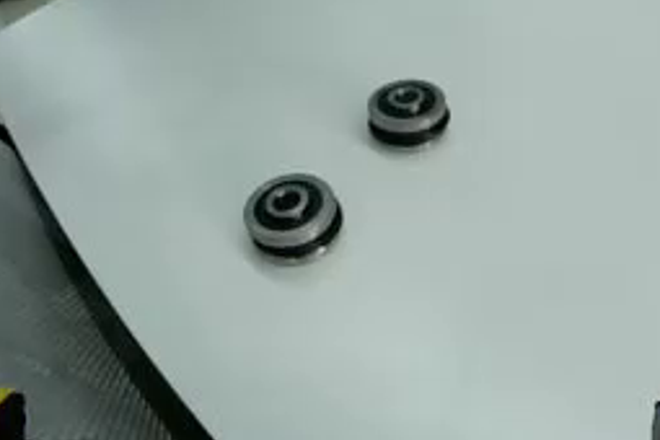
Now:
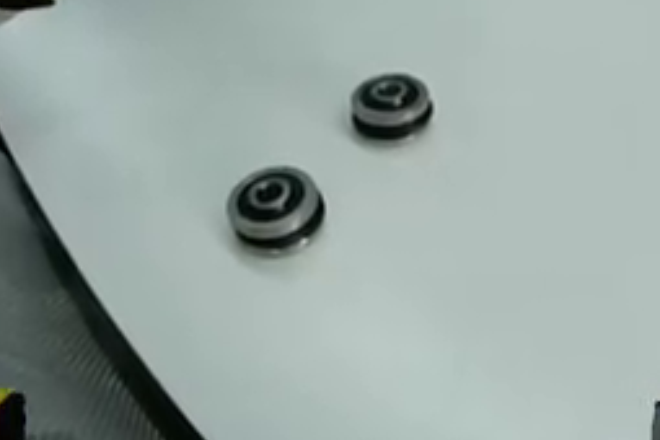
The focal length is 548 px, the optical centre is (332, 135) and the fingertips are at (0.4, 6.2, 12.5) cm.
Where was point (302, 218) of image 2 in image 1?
[320, 226]
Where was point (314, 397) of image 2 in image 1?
[332, 407]
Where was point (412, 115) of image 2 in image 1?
[429, 121]
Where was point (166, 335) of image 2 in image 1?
[181, 342]
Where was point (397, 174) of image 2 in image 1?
[414, 181]
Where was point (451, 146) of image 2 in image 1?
[467, 151]
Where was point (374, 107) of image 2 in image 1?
[390, 113]
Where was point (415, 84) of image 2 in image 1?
[432, 90]
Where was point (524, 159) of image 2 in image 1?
[540, 167]
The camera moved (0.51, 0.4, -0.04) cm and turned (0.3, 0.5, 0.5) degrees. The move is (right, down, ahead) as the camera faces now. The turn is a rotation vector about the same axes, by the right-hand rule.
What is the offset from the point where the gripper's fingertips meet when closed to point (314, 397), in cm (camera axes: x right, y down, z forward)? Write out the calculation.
Match in image 1: (332, 407)
Lens distortion: too large to triangulate
Depth ≈ 18.4 cm
Right of the camera ≈ -0.7 cm
Down from the camera ≈ 9.6 cm
From the fingertips = (right, down, depth) - fingertips = (-0.7, 9.6, 18.4) - (0.4, 6.2, 12.5) = (-1.1, 3.4, 5.9) cm
Between the fingers? no
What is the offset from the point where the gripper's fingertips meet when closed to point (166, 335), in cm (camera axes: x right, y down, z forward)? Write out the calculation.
Match in image 1: (181, 342)
Lens distortion: too large to triangulate
Depth ≈ 21.4 cm
Right of the camera ≈ -7.0 cm
Down from the camera ≈ 8.5 cm
From the fingertips = (right, down, depth) - fingertips = (-7.0, 8.5, 21.4) - (0.4, 6.2, 12.5) = (-7.4, 2.3, 8.9) cm
Between the fingers? no
